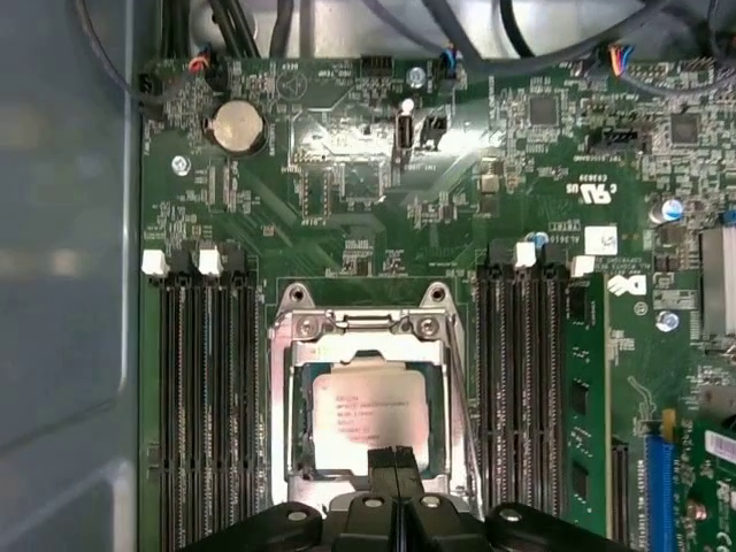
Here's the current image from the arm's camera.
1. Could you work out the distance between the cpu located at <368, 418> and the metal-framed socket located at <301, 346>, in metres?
roughly 0.037 m
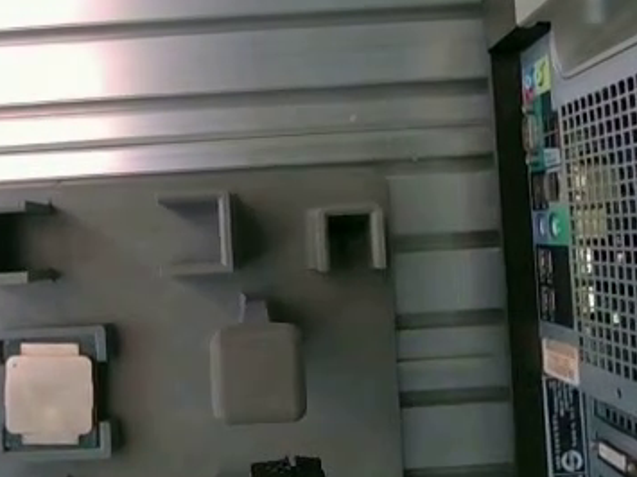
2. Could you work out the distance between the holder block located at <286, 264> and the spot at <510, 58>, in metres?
roughly 0.151 m
